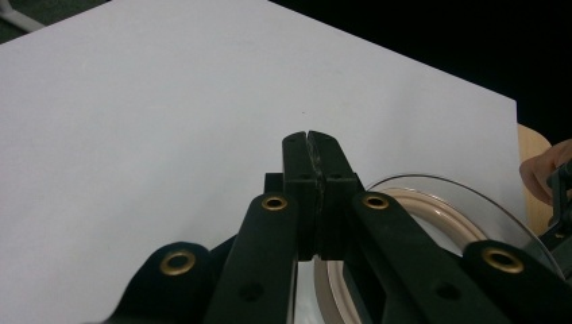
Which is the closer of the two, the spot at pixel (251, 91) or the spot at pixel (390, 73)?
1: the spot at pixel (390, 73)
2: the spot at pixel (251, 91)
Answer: 2
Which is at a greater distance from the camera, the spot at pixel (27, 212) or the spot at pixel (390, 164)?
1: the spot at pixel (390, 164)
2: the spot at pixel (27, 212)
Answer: 1
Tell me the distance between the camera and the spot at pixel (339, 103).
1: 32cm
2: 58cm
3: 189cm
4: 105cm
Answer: 1
